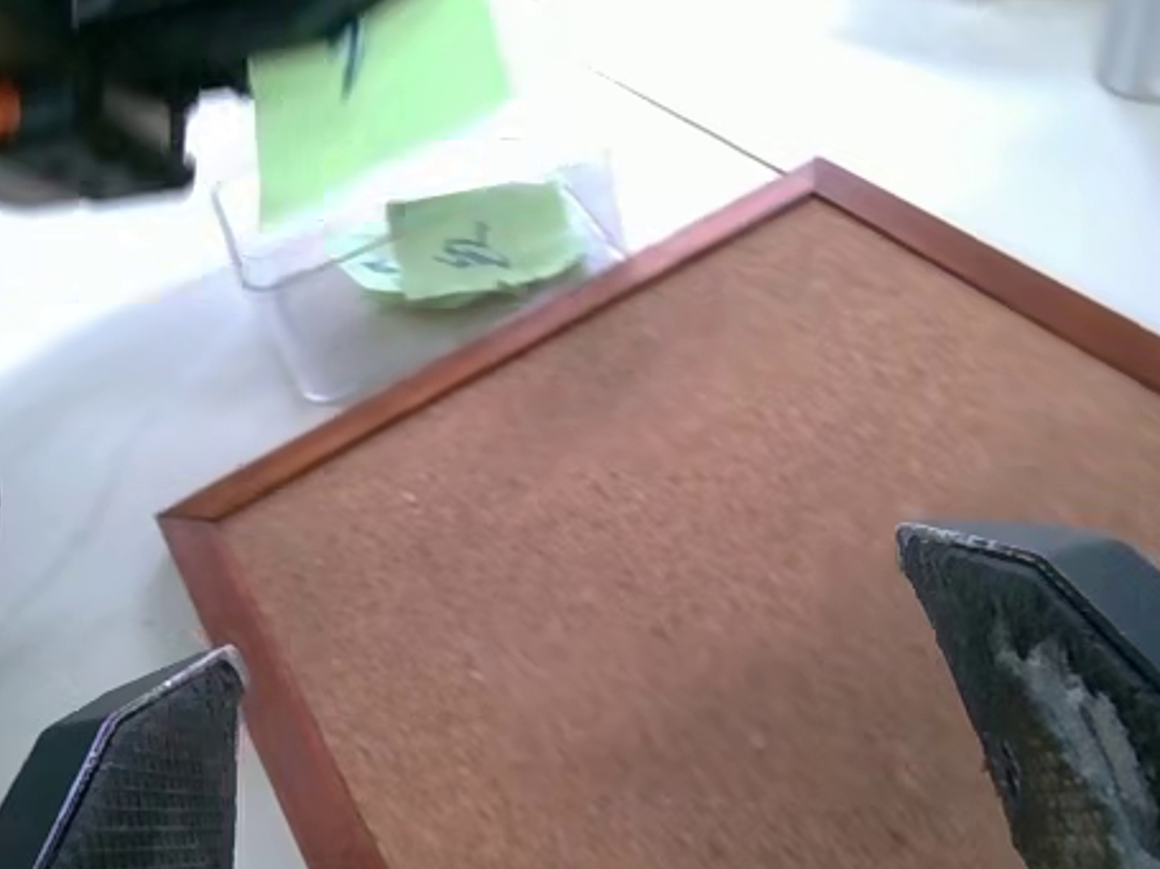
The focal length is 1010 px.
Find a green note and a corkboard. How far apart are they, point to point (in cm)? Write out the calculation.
Green note: at (411, 77), depth ≈ 17.6 cm
Corkboard: at (608, 722), depth ≈ 26.8 cm
Gap across the image ≈ 13.4 cm
Depth gap = 26.8 - 17.6 = 9.2 cm
Total distance = √(gap across the image² + depth gap²) = √(13.4² + 9.2²) = 16.3 cm
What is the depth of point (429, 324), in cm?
39.5
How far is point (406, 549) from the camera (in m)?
0.321
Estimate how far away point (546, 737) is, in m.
0.269
